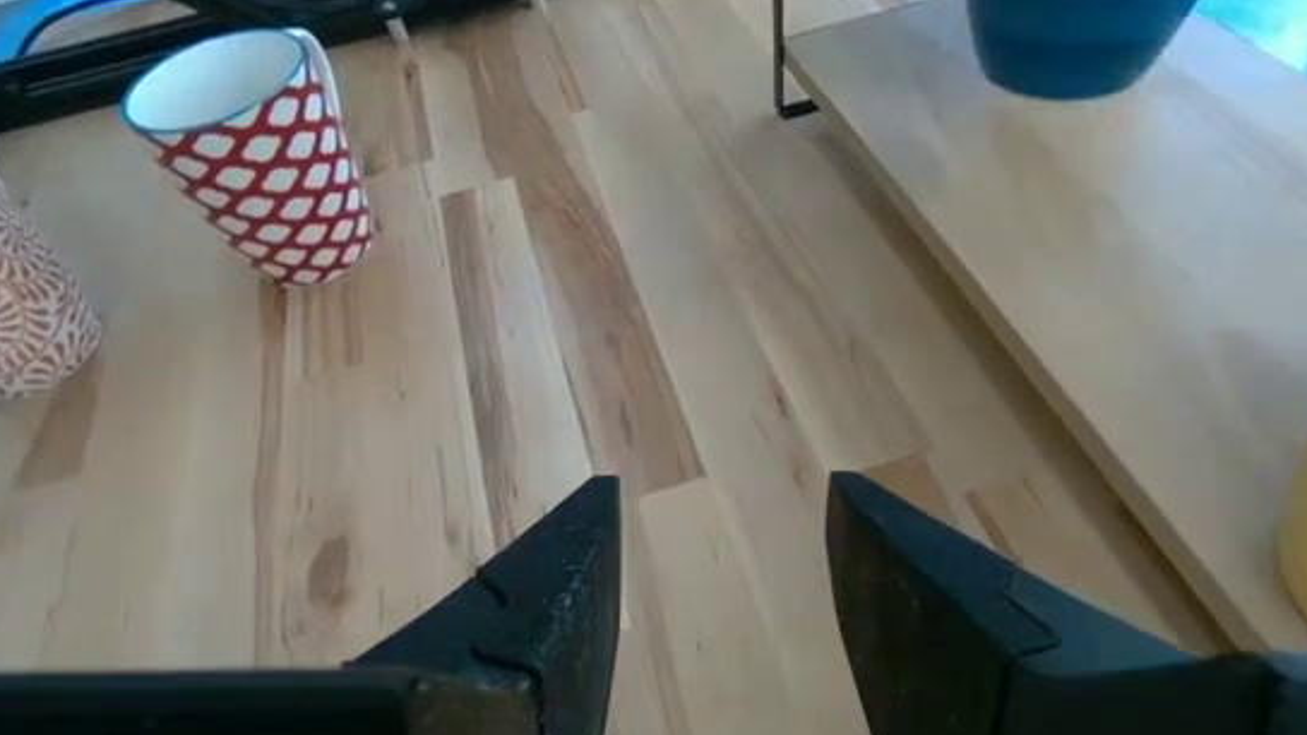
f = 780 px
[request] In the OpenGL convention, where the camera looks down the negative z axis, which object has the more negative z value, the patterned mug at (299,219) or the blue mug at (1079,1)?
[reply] The patterned mug.
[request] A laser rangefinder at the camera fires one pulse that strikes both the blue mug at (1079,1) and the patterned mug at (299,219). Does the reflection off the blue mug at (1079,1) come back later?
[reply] No.
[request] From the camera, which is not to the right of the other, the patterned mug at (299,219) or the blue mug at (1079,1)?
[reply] The patterned mug.
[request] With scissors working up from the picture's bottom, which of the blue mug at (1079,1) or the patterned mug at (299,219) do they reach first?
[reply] The patterned mug.
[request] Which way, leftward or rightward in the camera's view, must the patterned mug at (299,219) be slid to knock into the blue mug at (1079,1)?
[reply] Rightward.
